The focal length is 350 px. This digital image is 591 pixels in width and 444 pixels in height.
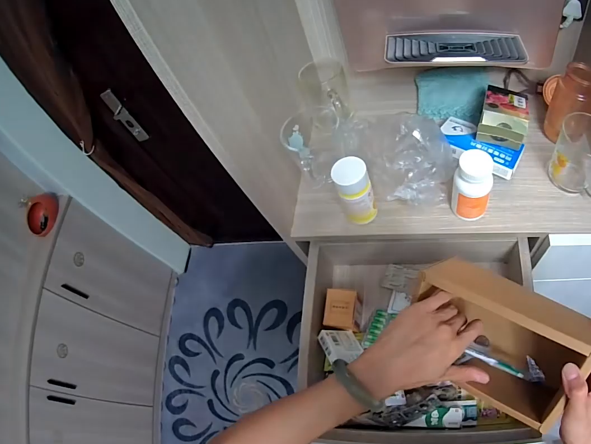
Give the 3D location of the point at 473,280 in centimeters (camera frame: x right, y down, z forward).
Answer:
(18.4, 6.1, 32.1)

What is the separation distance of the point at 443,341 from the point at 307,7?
0.573 meters

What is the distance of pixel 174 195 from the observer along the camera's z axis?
1.514 metres

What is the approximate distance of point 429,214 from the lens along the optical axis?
0.467m

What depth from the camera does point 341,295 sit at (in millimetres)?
542

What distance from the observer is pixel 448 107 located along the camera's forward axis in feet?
1.760

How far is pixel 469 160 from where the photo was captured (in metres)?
0.371

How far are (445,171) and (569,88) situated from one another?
24.5cm

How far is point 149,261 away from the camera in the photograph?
5.566ft

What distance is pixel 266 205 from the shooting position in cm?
47.7

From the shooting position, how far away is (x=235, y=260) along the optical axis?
1882mm

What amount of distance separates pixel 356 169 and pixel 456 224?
0.166m

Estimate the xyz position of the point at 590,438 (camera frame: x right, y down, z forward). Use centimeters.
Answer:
(27.7, 21.9, 19.5)

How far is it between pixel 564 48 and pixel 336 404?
2.251ft

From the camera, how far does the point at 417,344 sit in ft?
0.996

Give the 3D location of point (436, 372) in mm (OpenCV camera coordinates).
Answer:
(136, 152, 302)
